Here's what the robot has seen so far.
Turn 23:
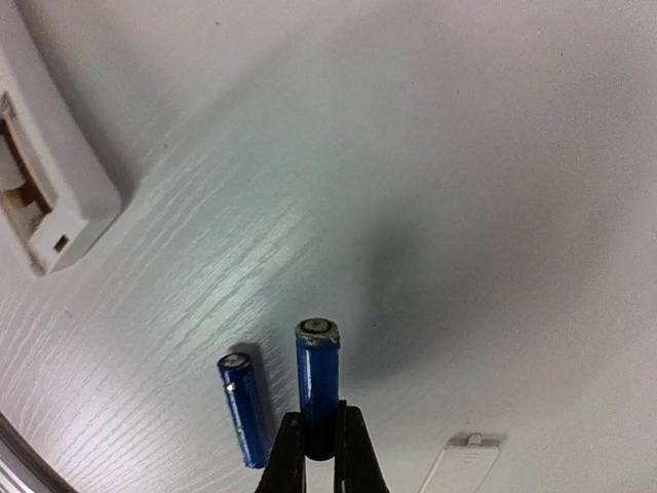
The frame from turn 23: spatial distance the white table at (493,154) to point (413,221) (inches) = 1.2
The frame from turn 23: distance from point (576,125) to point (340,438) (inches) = 4.4
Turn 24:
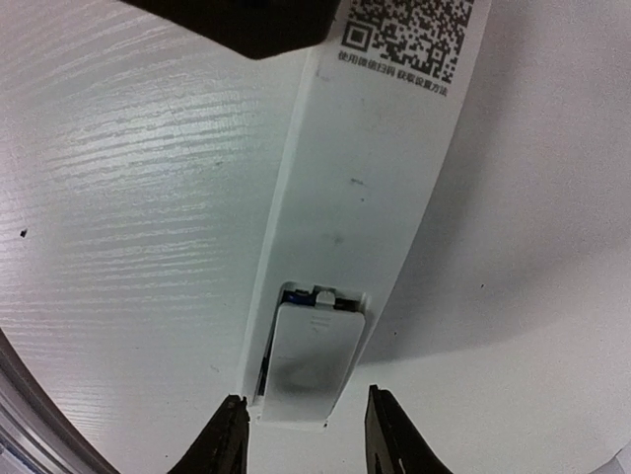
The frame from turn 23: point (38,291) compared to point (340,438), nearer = point (340,438)
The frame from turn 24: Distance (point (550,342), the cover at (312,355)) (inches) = 5.4
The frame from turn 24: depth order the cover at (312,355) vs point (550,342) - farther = point (550,342)
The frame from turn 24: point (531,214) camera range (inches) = 4.1
